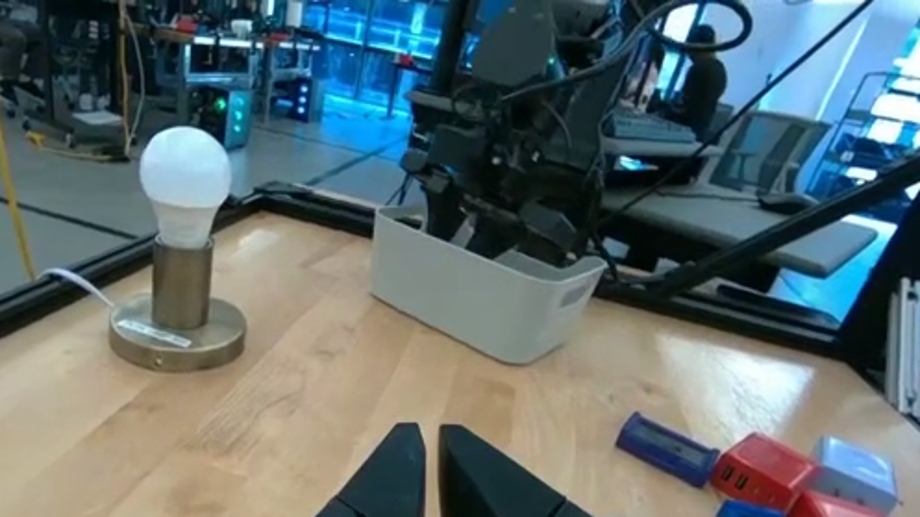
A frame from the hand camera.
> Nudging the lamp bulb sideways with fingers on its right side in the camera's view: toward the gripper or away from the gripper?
away from the gripper
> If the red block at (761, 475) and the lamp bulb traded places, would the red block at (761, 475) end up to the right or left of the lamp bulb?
left
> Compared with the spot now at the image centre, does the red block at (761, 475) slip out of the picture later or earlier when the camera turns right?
later
